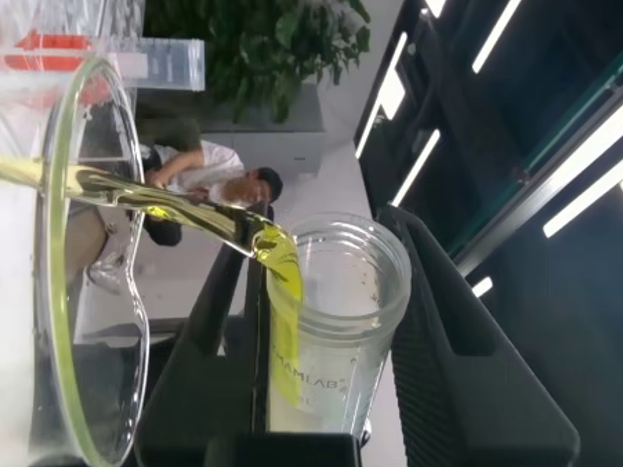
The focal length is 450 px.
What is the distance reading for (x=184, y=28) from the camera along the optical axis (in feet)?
8.590

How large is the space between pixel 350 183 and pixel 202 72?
3.831 metres

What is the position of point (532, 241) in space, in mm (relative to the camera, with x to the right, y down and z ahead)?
(2007, 71, 4159)

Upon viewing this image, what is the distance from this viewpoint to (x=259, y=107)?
3.341 meters

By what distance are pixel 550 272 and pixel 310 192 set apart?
2203mm

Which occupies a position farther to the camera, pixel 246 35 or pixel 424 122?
pixel 424 122

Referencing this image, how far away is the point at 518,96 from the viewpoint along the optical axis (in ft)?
13.197

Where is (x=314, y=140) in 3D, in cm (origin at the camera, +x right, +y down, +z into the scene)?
(1.8, -72.8, 352.7)

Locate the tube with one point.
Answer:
[328, 330]

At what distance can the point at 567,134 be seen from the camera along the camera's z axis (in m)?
3.078

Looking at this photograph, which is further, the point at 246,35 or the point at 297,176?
the point at 297,176

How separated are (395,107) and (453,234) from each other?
1.929 meters

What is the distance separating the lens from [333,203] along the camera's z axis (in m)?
3.879

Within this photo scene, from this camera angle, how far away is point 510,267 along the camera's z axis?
14.513 ft

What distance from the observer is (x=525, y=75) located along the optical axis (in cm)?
395.0

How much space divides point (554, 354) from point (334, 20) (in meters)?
3.288

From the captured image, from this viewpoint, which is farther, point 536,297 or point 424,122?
point 424,122

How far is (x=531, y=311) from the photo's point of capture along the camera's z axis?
4.189 m
